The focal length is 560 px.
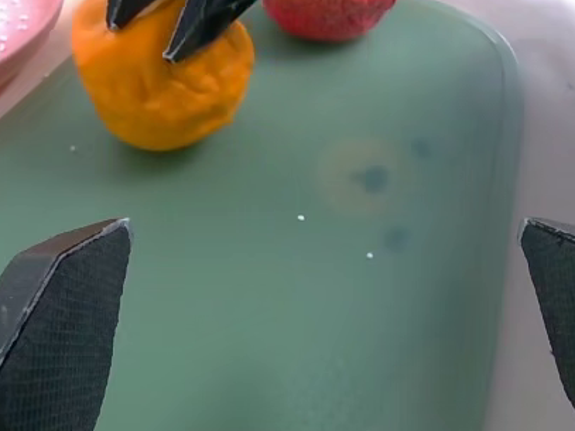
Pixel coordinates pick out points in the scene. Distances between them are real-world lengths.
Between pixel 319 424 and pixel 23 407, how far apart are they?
11.5 cm

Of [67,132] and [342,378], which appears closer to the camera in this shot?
[342,378]

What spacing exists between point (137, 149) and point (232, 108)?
1.86 inches

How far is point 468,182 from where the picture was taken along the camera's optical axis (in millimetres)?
235

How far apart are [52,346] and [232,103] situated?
0.504 feet

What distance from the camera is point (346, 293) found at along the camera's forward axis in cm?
19.5

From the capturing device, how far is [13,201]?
0.210m

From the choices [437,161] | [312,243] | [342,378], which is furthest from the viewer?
[437,161]

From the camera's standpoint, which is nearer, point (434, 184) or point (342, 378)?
point (342, 378)

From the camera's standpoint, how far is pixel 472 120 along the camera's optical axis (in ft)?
0.862

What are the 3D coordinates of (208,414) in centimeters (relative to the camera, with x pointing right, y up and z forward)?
(-2.3, -5.8, 16.4)

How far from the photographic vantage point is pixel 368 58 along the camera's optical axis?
11.34 inches

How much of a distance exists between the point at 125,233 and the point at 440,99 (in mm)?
209

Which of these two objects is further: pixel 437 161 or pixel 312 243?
pixel 437 161

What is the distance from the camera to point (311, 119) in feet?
0.833

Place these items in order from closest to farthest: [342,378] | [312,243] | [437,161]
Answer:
[342,378] → [312,243] → [437,161]

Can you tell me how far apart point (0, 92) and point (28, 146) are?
4.2 cm

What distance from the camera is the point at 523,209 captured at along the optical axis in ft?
0.753

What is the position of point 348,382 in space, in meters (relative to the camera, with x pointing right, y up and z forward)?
(0.019, -0.051, 0.174)

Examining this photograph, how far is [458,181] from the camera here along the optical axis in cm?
23.5

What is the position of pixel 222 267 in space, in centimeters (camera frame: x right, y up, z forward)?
(-2.3, -1.8, 19.8)

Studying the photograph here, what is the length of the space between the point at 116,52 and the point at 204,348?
104 millimetres

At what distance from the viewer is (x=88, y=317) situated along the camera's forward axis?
0.083 meters
